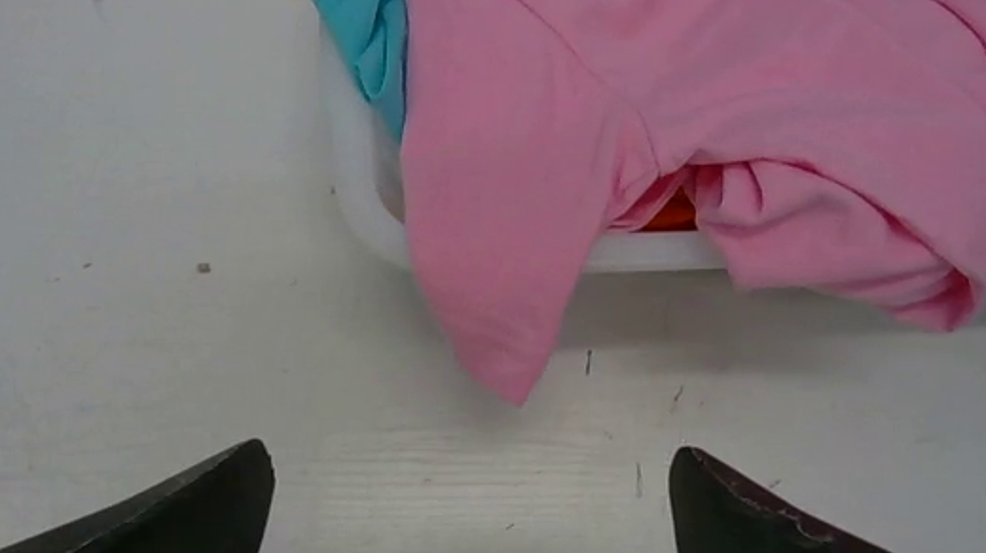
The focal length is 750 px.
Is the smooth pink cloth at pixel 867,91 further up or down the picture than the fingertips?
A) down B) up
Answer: B
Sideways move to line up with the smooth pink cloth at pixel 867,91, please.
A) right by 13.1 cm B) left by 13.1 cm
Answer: A
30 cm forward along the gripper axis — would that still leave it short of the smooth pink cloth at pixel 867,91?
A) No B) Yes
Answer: A
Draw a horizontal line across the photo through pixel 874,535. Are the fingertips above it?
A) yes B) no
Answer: A
